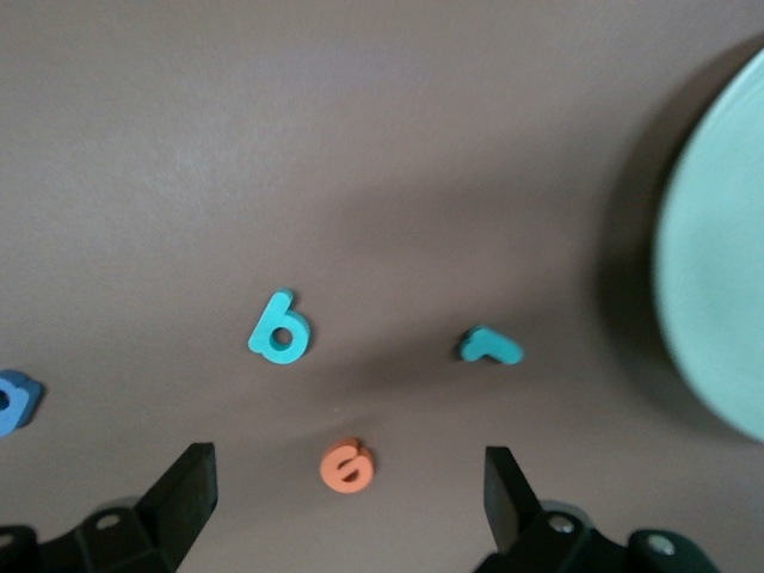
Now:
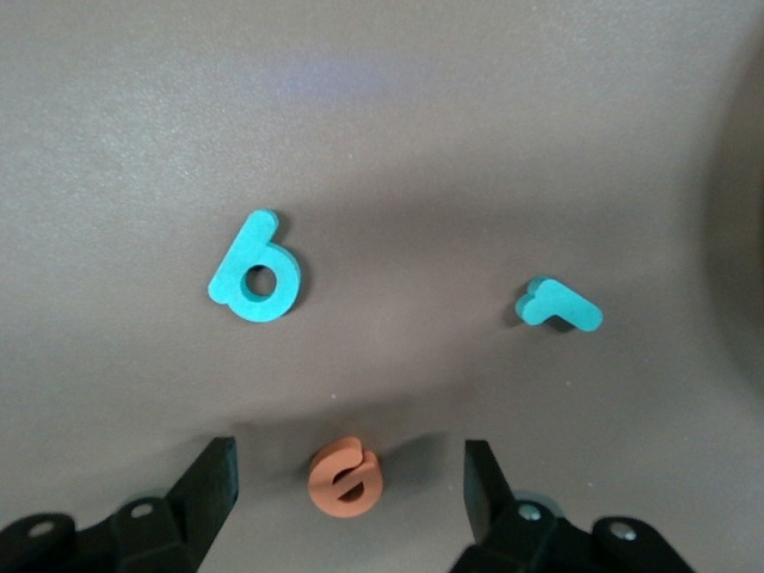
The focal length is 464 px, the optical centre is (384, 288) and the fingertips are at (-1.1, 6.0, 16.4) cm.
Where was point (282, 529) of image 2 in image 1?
[303, 499]
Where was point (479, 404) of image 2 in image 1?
[438, 414]
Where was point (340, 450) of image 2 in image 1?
[343, 446]
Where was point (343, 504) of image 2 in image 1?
[345, 483]
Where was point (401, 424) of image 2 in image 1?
[384, 428]
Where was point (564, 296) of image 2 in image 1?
[493, 340]
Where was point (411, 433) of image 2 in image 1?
[391, 434]
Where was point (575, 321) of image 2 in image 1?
[503, 357]
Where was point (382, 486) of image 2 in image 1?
[372, 472]
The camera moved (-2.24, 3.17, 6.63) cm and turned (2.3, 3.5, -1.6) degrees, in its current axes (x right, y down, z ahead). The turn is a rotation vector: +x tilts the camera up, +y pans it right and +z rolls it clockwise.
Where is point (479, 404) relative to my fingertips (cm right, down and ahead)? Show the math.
Match in image 1: (438, 414)
Lens distortion: small
Corrected for the turn = (438, 414) rotated by (-2.3, -3.5, 1.6) degrees = (406, 435)
Parallax in x = 406 - 479 = -73 px
Pixels from centre = 406 - 384 = 22 px
Depth = (focal length * move right - pixels from centre * move ahead) / parallax = (464 * (-2.24) - 22 * 6.63) / (-73) = (-1039.36 - 145.86) / (-73) = -1185.22 / (-73) = 16.2 cm
Right of the camera = (x - centre x) * depth / focal length = (479 - 384) * 16.2 / 464 = 3.3 cm
Down from the camera = (y - centre y) * depth / focal length = (404 - 288) * 16.2 / 464 = 4.0 cm
From the fingertips = (right, down, depth) - fingertips = (3.3, 4.0, 16.2) - (-1.1, 6.0, 16.4) = (4.4, -2.0, -0.2) cm
Is that point where the fingertips would close? no
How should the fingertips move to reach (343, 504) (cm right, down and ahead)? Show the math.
Match in image 1: (345, 483)
Lens distortion: small
Corrected for the turn = (345, 483) rotated by (-2.3, -3.5, 1.6) degrees = (309, 505)
Parallax in x = 309 - 343 = -34 px
Pixels from centre = 309 - 384 = -75 px
Depth = (focal length * move right - pixels from centre * move ahead) / parallax = (464 * (-2.24) - (-75) * 6.63) / (-34) = (-1039.36 - (-497.25)) / (-34) = -542.11 / (-34) = 15.9 cm
Right of the camera = (x - centre x) * depth / focal length = (343 - 384) * 15.9 / 464 = -1.4 cm
Down from the camera = (y - centre y) * depth / focal length = (504 - 288) * 15.9 / 464 = 7.4 cm
From the fingertips = (right, down, depth) - fingertips = (-1.4, 7.4, 15.9) - (-1.1, 6.0, 16.4) = (-0.3, 1.4, -0.5) cm
Is that point where the fingertips would close? maybe
